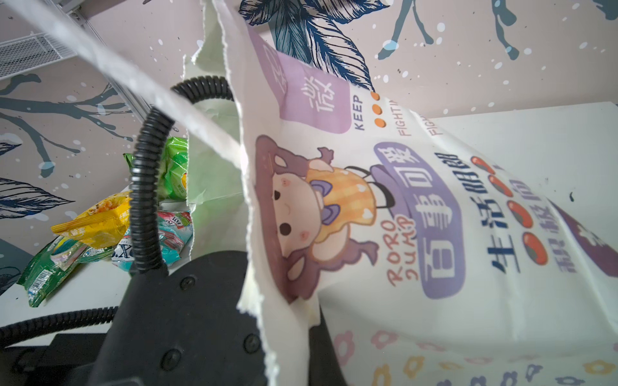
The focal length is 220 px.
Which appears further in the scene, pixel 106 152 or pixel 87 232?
pixel 106 152

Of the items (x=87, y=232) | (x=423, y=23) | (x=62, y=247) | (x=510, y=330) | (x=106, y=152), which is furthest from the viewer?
(x=106, y=152)

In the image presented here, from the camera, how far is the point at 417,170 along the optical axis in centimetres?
12.5

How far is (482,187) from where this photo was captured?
0.408 feet

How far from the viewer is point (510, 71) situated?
1.310ft

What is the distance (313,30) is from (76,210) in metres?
0.793

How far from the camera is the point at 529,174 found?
1.028 ft

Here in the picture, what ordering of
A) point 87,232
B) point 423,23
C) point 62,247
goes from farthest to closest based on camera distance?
point 62,247
point 423,23
point 87,232

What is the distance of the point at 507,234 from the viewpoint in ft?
0.353

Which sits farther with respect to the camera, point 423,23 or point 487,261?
point 423,23

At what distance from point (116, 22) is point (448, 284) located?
0.891 metres

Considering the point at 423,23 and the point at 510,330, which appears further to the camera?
the point at 423,23

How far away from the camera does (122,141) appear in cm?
71.6

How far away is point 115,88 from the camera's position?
694 mm

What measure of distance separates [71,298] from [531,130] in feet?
2.798

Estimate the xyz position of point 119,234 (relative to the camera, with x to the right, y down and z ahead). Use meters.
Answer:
(-0.328, 0.073, 0.375)

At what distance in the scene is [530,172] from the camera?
31.6 centimetres

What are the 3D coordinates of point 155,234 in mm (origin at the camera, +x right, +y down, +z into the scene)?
(-64, 18, 91)

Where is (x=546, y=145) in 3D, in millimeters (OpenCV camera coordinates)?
(376, -66, 341)

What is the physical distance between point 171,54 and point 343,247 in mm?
752

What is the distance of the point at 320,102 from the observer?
0.131 m

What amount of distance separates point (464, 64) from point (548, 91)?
0.153m

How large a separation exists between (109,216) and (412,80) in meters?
0.624
